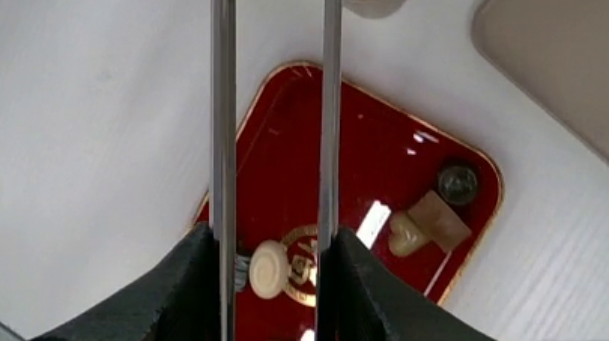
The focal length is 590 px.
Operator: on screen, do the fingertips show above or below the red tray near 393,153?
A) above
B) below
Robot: B) below
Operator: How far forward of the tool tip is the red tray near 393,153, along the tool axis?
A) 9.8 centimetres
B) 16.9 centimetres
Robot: B) 16.9 centimetres
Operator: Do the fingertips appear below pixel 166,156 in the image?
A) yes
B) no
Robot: A) yes
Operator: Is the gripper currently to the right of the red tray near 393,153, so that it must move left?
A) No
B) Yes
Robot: A) No
